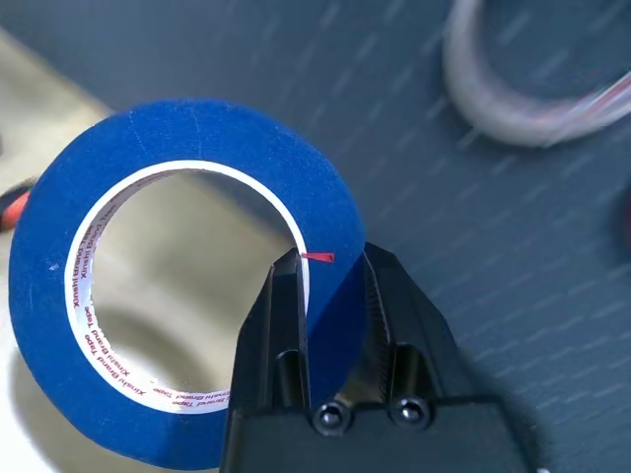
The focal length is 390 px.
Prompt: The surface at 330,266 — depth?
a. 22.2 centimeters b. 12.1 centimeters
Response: b. 12.1 centimeters

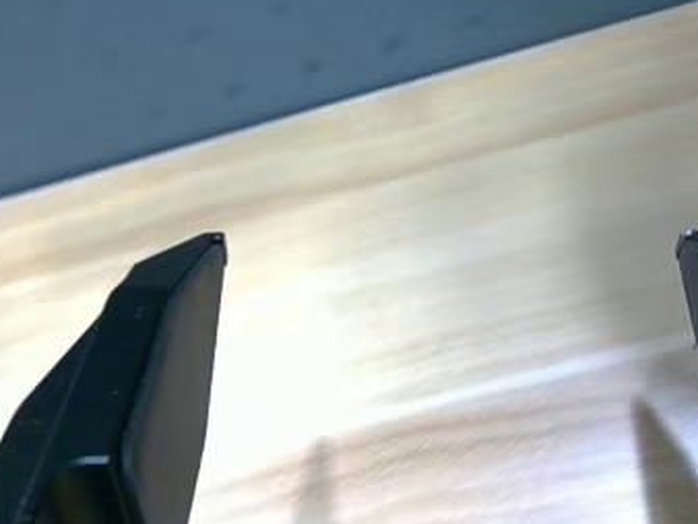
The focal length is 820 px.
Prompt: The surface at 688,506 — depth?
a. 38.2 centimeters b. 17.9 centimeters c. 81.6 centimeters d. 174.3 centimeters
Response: b. 17.9 centimeters

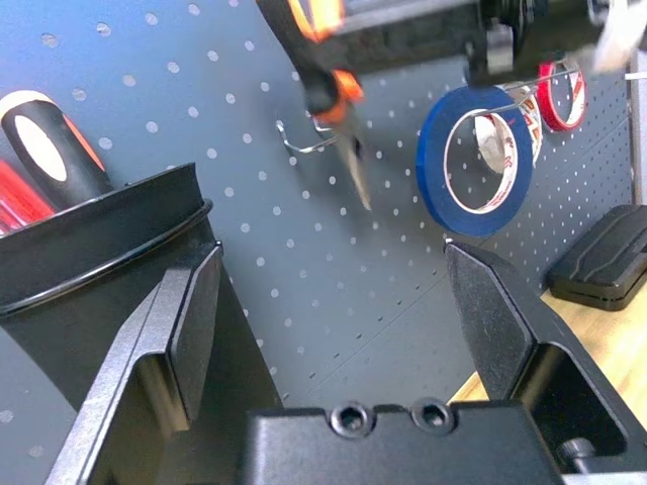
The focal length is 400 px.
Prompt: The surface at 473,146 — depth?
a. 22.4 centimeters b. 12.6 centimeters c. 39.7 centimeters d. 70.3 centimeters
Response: c. 39.7 centimeters

